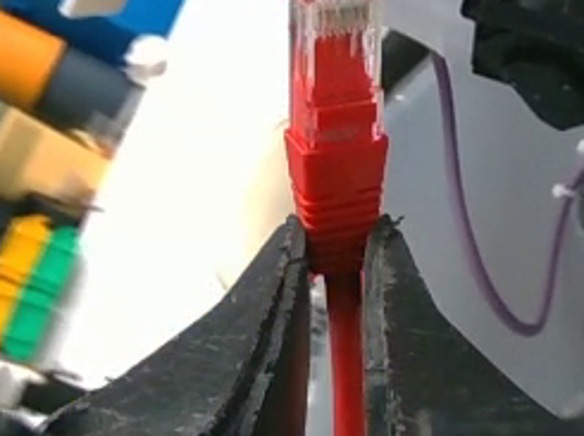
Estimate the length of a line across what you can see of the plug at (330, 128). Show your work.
Actual size ≈ 1.3 cm
Opposite edges: (289, 128), (382, 128)
Size in the image = 382 - 289 = 93 px
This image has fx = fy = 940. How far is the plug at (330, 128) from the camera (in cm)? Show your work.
Distance = focal length × actual size / size in the image = 940 × 1.3 / 93 = 13.1 cm
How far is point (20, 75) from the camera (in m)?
2.542
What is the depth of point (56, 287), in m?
2.175
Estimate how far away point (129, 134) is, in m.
2.429
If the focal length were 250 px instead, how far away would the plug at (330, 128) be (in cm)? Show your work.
Distance = focal length × actual size / size in the image = 250 × 1.3 / 93 = 3.5 cm
